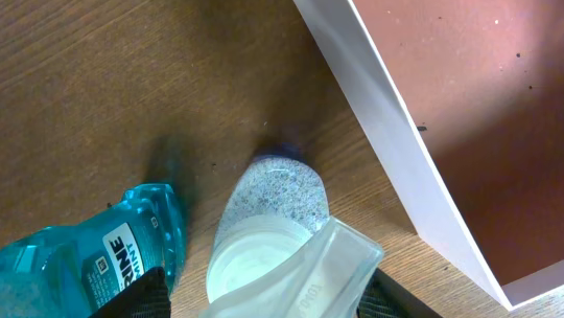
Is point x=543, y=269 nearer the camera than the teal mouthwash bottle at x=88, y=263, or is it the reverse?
the teal mouthwash bottle at x=88, y=263

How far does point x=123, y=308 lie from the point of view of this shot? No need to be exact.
about 68 mm

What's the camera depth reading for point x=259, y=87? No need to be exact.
about 228 mm

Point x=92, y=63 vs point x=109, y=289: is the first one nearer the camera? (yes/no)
no

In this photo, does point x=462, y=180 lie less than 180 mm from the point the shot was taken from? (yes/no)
no

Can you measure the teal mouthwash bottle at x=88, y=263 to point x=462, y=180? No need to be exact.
about 225 mm

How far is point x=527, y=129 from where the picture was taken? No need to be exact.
about 230 mm

